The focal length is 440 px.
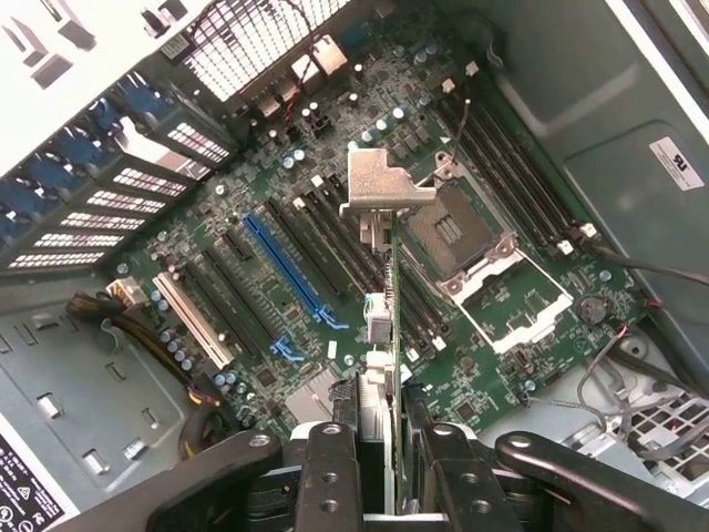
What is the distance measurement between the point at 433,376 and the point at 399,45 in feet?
0.822

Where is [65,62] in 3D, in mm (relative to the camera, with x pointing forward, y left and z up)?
(320, 213, 155)

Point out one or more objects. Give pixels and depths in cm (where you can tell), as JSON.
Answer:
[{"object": "open CPU socket", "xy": [459, 234], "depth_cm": 32.8}, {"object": "motherboard", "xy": [334, 331], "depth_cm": 33.8}, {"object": "gpu", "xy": [392, 323]}]

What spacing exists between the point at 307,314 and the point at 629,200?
233 millimetres

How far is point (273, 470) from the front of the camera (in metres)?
0.100

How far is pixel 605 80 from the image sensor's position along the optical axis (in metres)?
0.225

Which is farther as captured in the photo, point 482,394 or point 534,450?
point 482,394

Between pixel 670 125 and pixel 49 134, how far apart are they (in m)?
0.284

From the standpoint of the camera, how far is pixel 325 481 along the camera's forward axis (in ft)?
0.279

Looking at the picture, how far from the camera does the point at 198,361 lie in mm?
342

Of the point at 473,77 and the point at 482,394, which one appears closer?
the point at 473,77

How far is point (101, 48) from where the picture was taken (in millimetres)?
184

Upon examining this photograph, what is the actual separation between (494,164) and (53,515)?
0.336 metres

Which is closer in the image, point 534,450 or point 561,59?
point 534,450

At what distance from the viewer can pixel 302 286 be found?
33.0 centimetres

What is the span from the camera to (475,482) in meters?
0.086

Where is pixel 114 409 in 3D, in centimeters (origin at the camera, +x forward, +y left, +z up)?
(26.5, 14.7, -8.5)

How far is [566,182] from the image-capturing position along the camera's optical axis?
1.058 ft
